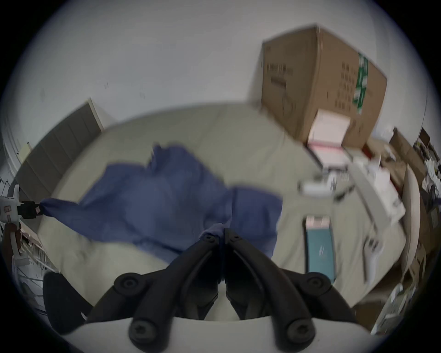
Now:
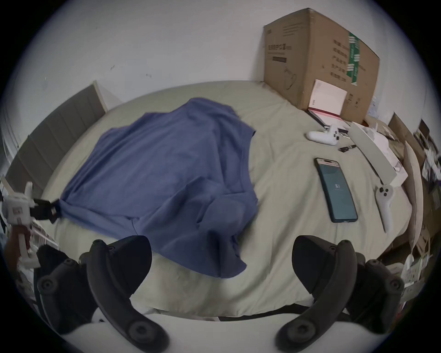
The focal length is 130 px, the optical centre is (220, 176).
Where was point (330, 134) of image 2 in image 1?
[327, 185]
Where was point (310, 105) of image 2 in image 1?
[309, 136]
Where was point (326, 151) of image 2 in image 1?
[319, 204]
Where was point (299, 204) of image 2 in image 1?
hidden
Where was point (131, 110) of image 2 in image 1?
[124, 138]
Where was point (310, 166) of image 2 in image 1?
[296, 232]
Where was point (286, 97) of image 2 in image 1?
[284, 126]
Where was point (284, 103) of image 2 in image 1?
[281, 136]
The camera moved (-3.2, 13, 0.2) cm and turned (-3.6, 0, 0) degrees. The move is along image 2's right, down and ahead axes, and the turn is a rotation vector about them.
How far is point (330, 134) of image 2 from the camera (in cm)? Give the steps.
Match in image 1: (327, 185)
Lens distortion: too large to triangulate
Depth ≈ 28.1 cm
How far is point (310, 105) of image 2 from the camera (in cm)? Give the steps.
Match in image 1: (309, 136)
Lens distortion: too large to triangulate
Depth ≈ 43.6 cm
